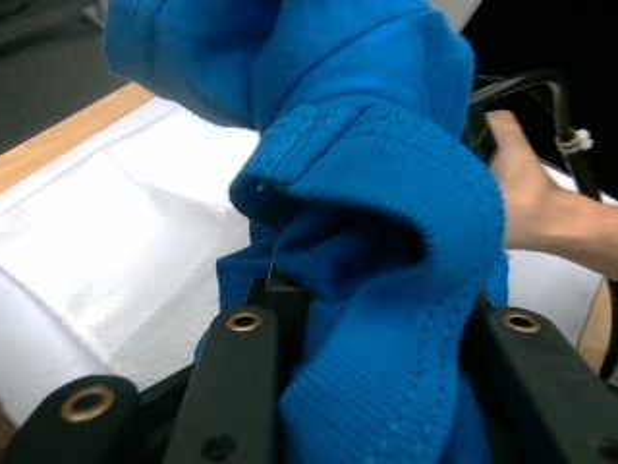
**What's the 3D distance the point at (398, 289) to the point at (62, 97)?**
A string stretched from the point at (398, 289) to the point at (62, 97) would measure 1660mm.

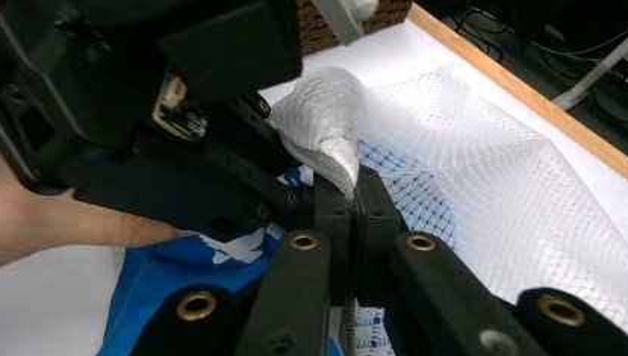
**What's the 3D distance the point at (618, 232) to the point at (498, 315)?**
A string stretched from the point at (618, 232) to the point at (498, 315) would measure 283mm.

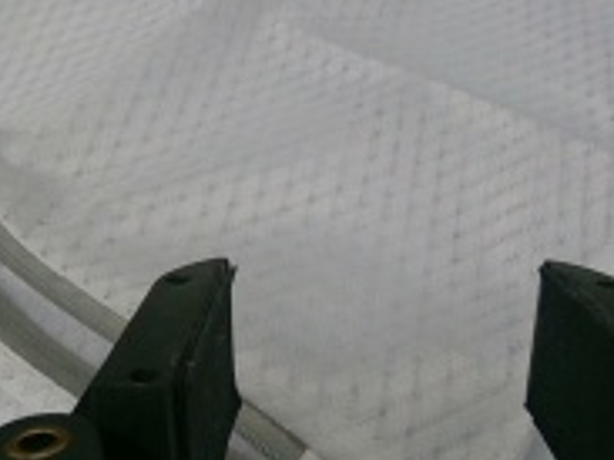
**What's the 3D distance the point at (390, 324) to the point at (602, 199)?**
A string stretched from the point at (390, 324) to the point at (602, 199) would measure 64mm.

